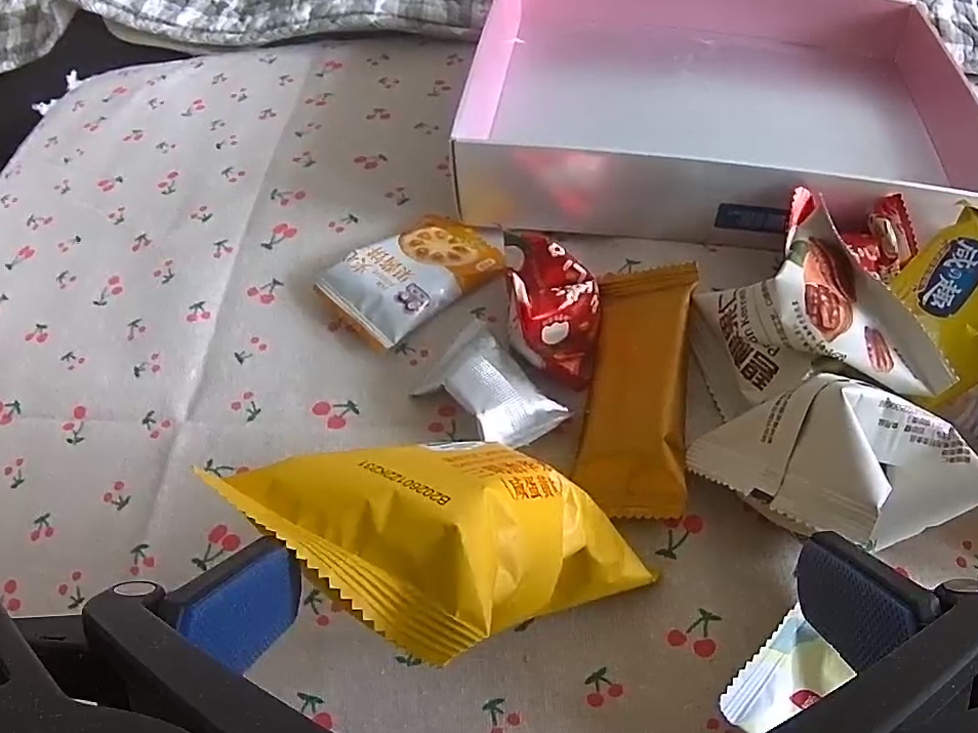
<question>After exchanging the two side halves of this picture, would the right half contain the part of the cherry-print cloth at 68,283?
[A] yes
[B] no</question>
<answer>A</answer>
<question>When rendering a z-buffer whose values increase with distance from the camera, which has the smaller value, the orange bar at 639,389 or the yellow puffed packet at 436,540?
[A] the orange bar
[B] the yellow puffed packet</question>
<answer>B</answer>
